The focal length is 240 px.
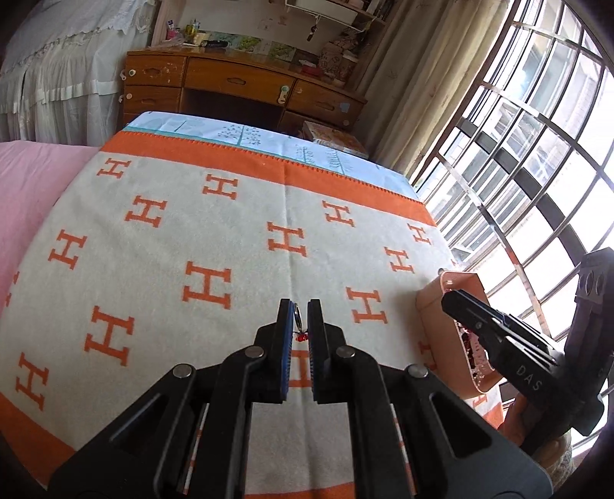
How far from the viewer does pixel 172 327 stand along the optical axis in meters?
0.169

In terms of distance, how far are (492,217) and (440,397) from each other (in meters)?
0.758

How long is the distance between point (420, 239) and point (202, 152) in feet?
1.329

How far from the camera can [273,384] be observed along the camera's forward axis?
2.59 inches

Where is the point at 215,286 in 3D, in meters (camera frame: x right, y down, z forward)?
(-0.081, 0.043, 0.210)

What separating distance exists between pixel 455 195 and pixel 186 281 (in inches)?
35.04

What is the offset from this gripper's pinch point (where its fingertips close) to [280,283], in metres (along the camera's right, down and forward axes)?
(-0.021, 0.008, 0.108)

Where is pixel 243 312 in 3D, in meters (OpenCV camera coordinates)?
(-0.053, 0.065, 0.203)

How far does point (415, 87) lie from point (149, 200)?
825 mm

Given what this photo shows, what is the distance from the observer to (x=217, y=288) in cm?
20.9

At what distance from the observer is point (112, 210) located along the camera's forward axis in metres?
0.213

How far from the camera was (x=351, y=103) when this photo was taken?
948 mm

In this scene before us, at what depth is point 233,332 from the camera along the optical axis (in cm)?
18.8

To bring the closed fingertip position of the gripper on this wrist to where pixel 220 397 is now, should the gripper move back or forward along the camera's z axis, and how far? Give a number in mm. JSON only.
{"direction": "back", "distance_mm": 78}

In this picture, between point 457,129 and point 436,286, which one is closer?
point 436,286

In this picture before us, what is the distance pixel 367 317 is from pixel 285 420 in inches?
5.61

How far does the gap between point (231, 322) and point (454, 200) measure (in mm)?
854

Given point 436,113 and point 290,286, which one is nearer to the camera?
point 290,286

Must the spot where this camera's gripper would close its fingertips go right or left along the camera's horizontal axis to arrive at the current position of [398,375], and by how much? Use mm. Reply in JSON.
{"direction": "right", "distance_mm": 33}

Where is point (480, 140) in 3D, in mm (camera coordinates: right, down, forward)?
(661, -370, 625)

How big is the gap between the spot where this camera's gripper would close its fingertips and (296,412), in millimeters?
111

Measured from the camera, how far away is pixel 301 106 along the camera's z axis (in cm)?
95.4

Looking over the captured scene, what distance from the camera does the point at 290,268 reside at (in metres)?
0.255

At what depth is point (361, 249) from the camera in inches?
12.47

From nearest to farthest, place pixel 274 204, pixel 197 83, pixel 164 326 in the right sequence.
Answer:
pixel 164 326
pixel 274 204
pixel 197 83

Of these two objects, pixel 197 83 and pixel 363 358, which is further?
pixel 197 83

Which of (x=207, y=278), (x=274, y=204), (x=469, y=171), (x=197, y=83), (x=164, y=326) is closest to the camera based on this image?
(x=164, y=326)
